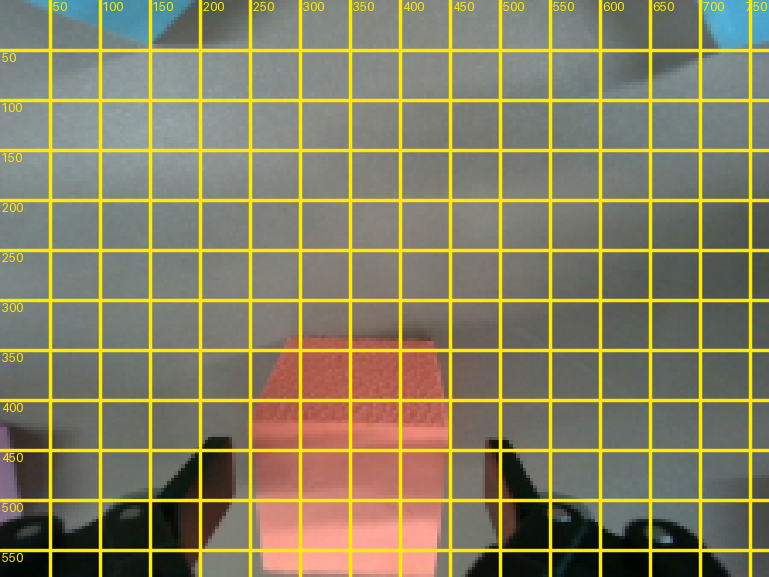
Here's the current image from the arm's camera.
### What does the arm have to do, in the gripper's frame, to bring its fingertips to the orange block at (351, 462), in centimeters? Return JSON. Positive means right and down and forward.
{"right_cm": -0.1, "down_cm": -1.4, "forward_cm": -2.4}

